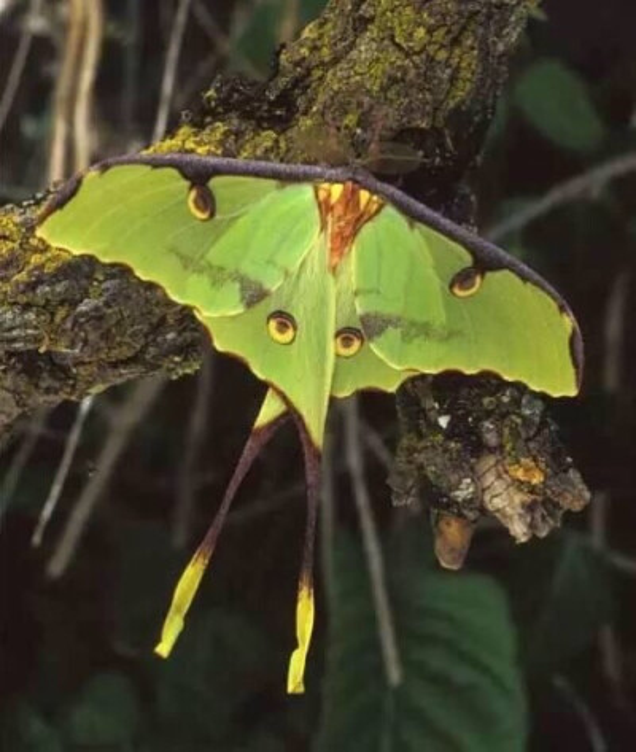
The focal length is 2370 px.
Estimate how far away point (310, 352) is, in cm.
43.4
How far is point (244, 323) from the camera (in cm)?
43.2
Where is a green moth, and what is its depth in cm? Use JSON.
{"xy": [314, 298], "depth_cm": 43.3}
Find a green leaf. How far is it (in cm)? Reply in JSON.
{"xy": [431, 658], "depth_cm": 64.2}
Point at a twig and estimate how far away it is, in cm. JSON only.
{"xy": [371, 544], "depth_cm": 63.5}
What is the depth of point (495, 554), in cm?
71.7
